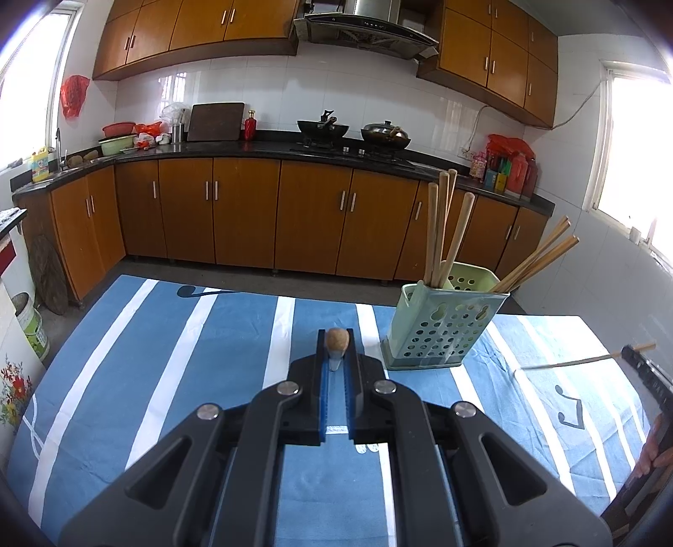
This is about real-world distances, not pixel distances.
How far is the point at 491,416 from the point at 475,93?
2.052 meters

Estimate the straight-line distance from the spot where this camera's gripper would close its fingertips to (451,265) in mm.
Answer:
152

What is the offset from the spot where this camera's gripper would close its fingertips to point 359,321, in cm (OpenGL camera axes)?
(3.9, -4.0, -28.0)

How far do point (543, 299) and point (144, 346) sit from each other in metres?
2.205

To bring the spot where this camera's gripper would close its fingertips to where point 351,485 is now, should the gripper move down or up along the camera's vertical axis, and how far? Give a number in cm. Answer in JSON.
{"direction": "down", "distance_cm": 17.1}

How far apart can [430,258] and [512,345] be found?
34.4 cm

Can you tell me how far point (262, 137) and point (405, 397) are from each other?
1.919 metres

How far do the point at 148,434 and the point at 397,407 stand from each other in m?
0.280

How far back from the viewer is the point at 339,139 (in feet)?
4.712

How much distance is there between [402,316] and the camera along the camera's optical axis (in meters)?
0.308

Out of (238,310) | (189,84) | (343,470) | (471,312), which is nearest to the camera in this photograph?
(343,470)

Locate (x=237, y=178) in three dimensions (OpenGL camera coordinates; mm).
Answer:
(-525, 515, -1248)

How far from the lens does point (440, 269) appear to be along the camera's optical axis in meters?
0.237

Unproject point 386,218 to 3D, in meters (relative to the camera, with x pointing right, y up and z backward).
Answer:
(0.289, 0.319, -1.430)

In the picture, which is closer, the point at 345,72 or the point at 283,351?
the point at 283,351

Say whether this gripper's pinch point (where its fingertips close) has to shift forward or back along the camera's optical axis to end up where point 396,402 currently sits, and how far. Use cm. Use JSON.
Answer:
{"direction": "back", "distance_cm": 6.3}

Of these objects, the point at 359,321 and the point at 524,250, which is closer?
the point at 359,321

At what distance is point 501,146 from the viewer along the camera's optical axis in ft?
5.071

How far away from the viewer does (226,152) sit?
3.849 feet

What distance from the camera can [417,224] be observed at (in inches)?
57.43

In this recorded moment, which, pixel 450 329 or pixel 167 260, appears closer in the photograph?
pixel 450 329

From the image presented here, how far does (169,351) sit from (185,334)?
1.49 inches

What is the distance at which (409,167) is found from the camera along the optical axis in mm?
1375

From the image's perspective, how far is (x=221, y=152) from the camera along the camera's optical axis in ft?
3.844

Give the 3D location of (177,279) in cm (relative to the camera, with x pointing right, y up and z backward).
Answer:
(-98.6, -3.0, -139.7)

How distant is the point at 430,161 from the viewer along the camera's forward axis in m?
1.773

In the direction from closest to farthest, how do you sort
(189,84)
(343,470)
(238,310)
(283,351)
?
(343,470) < (283,351) < (238,310) < (189,84)
